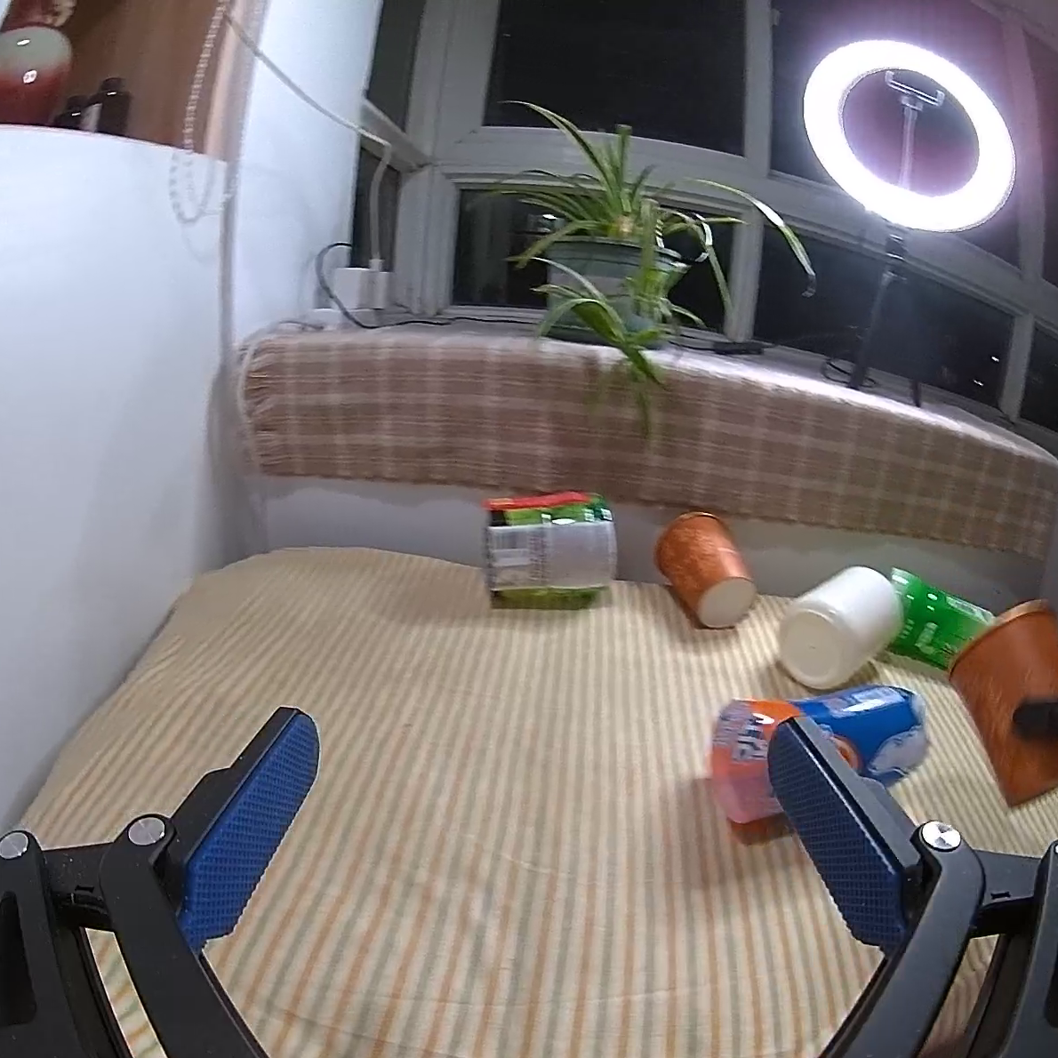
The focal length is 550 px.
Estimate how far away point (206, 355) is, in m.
0.433
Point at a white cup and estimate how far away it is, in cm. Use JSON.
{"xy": [838, 628], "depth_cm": 33.4}
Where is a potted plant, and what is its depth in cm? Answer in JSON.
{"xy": [616, 257], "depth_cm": 50.5}
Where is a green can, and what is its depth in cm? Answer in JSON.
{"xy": [935, 628], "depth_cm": 37.9}
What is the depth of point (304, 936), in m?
0.181
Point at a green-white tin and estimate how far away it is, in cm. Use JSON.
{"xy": [549, 555], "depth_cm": 41.4}
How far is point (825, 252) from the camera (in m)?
1.020
